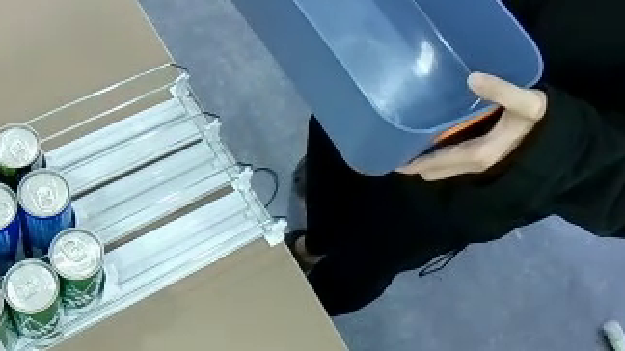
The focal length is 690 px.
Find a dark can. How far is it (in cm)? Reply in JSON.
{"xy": [47, 213], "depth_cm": 64.4}
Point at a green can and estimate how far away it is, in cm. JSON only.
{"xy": [29, 284], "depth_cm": 61.5}
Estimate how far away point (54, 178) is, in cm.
66.1
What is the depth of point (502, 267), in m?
1.938
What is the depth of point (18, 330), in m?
0.709
